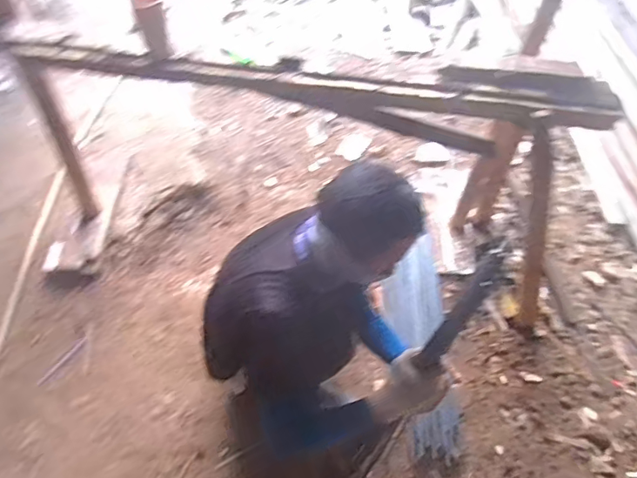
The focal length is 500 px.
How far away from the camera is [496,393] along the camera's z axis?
1570 mm

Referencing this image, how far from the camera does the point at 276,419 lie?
4.495 ft

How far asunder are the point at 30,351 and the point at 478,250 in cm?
152.6

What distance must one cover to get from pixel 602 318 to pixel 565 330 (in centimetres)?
17.0

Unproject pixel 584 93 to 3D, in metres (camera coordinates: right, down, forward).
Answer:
(0.593, -0.324, 1.068)

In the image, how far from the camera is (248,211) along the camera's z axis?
2.038 m

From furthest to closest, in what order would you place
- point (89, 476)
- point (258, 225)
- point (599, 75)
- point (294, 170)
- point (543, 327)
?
1. point (599, 75)
2. point (294, 170)
3. point (258, 225)
4. point (543, 327)
5. point (89, 476)

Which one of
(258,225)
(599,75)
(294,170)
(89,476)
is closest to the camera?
(89,476)

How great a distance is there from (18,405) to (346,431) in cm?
93.1

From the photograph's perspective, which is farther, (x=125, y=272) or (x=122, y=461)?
(x=125, y=272)

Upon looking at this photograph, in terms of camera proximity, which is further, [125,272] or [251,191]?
[251,191]

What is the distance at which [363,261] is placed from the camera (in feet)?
3.566

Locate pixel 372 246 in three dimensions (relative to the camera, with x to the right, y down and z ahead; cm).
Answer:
(11.9, 1.7, 107.8)

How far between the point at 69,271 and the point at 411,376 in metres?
1.164

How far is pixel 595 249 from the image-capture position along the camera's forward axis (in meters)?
1.967

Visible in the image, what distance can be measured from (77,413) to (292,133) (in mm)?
1419

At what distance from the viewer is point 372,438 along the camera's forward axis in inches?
55.93

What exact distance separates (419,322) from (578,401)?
22.25 inches

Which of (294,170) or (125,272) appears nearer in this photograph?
(125,272)

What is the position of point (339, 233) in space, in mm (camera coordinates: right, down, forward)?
(48, -12, 1083)

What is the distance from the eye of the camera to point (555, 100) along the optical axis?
109.7cm

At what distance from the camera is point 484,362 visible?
1644 mm

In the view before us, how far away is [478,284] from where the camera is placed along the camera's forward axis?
1820 mm
